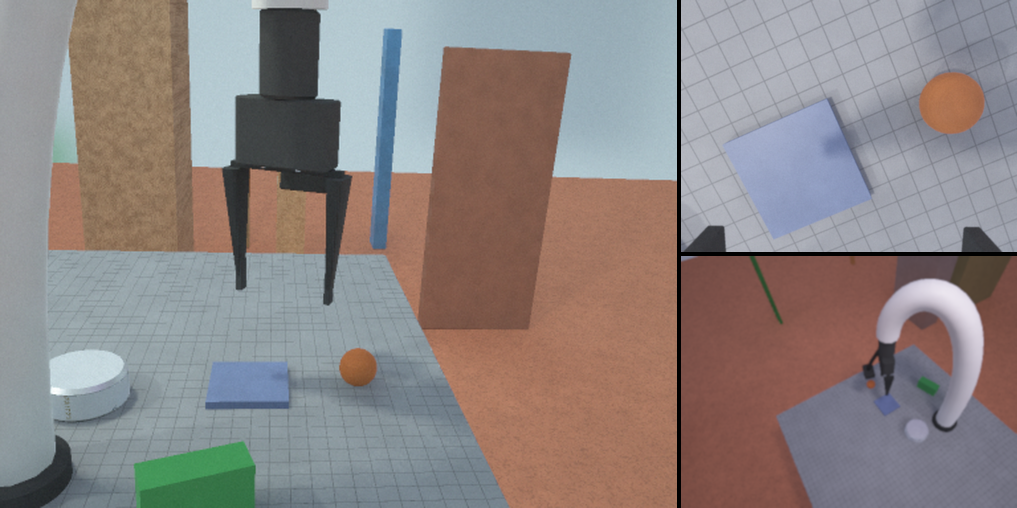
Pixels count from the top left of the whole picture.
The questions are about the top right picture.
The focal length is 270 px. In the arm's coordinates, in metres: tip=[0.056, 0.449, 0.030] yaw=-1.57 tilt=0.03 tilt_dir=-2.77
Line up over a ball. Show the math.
Ball: pixel (951, 103)
Going straight down, the gripper lands at: (843, 159)
Offset right in the picture ≈ 0.062 m
Offset up in the picture ≈ 0.044 m
Picture right, in the arm's axes = (cos(yaw), sin(yaw)) = (cos(-1.57), sin(-1.57)) = (0.001, -1.000)
Picture up, in the arm's axes = (-sin(yaw), cos(yaw)) = (1.000, 0.001)
Move = offset right × picture right + offset up × picture up = 0.062 × (0.001, -1.000) + 0.044 × (1.000, 0.001) = (0.044, -0.062) m
Goal = tip + move = (0.056, 0.449) + (0.044, -0.062) = (0.100, 0.387) m
Distance to move = √(0.044² + (-0.062)²) = 0.076 m
Already lined up (within 0.02 m)? 0.076 ≥ 0.02, so no
